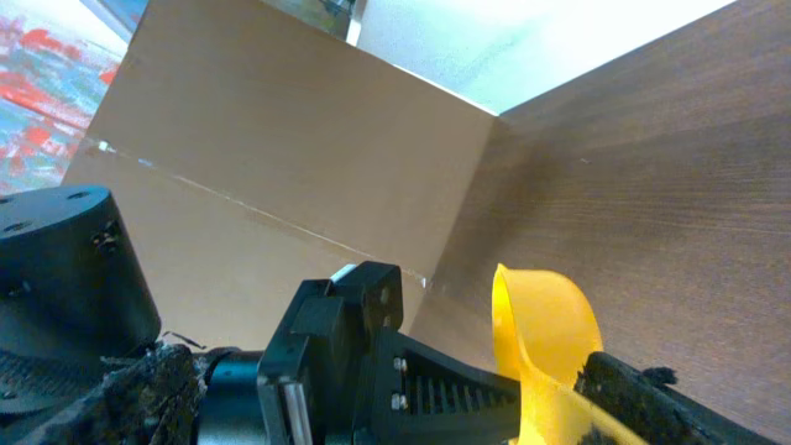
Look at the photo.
Q1. Forward distance along the gripper's axis, fingertips to the small yellow plastic scoop (mm)? Roughly is fine. Answer in JSON.
A1. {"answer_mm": 28}

Q2. Does the small yellow plastic scoop lie left or right of the jaws? Answer in JSON.
A2. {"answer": "right"}

